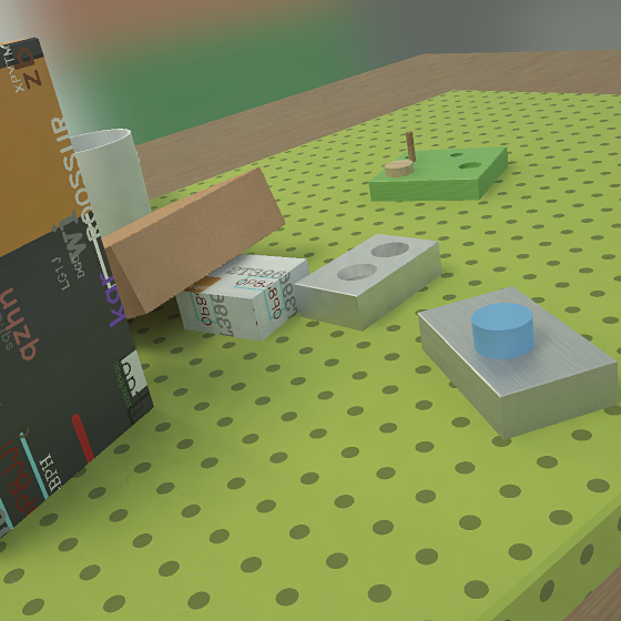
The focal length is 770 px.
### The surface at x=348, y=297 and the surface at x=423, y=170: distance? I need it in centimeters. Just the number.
22

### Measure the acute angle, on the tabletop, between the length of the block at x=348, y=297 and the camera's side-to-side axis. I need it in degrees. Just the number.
48

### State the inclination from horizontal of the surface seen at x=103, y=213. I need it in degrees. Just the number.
88

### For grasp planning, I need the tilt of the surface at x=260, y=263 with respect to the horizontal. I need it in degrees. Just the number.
0

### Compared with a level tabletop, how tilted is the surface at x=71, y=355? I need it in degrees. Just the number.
90

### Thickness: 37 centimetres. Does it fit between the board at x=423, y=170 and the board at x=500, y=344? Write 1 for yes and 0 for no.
0

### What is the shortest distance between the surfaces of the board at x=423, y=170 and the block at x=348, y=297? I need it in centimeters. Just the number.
11

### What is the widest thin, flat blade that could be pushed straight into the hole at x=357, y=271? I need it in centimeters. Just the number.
2

